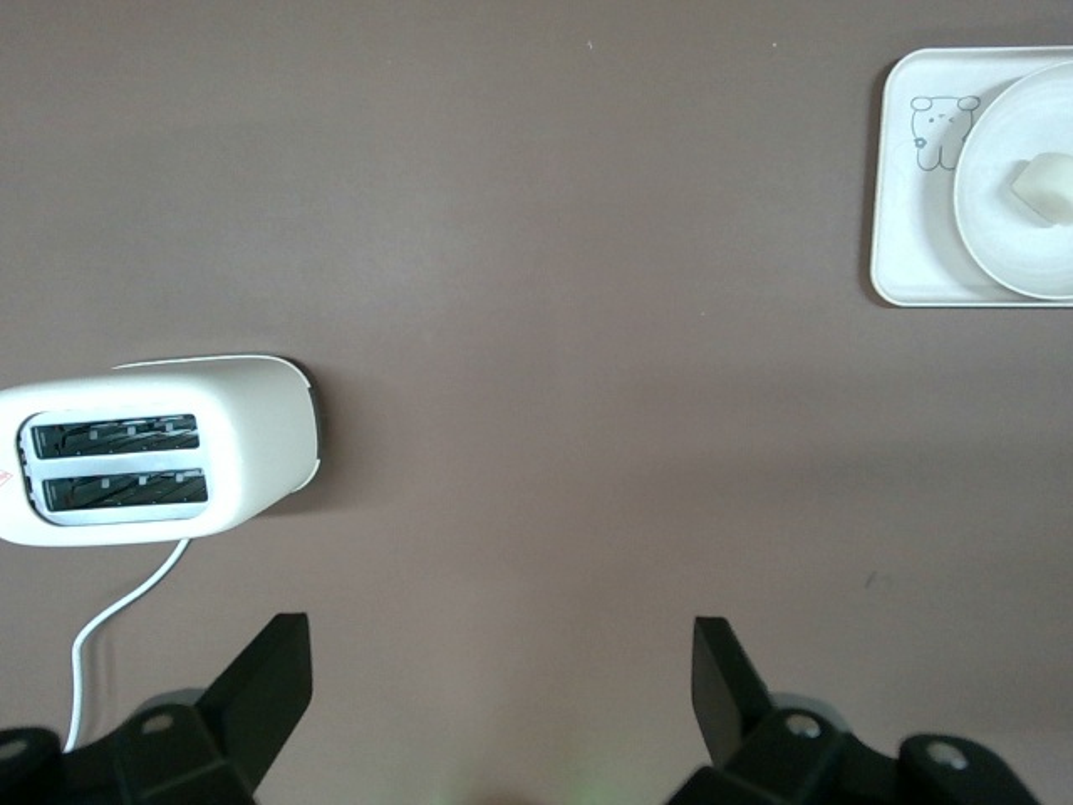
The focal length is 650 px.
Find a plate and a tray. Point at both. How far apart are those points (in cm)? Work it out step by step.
Plate: at (1026, 252), depth: about 59.0 cm
Tray: at (941, 84), depth: about 56.9 cm
Offset in the image plane: about 17.0 cm
Depth offset = 59.0 - 56.9 = 2.1 cm
Distance = sqrt(offset in the image plane^2 + depth offset^2) = sqrt(17.0^2 + 2.1^2) = 17.1 cm
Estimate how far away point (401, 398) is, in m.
0.627
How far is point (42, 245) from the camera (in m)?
0.614
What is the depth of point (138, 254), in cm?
61.3
